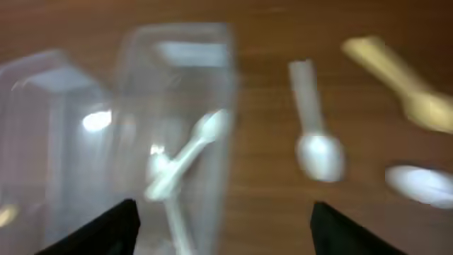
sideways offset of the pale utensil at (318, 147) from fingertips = Right by 12.2 cm
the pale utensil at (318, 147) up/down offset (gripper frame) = Down by 7.8 cm
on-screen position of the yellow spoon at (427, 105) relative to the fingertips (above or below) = Above
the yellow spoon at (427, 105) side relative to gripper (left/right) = Right
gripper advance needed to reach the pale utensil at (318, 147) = 18.9 cm
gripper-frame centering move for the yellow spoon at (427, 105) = Right by 24.7 cm, down by 2.0 cm
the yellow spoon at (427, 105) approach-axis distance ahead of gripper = 19.4 cm
